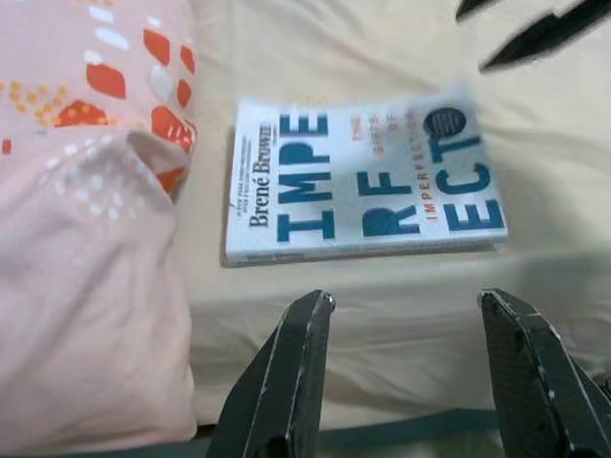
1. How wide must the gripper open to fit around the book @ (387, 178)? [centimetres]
19.0 centimetres
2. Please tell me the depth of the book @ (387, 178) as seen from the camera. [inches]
13.7 inches
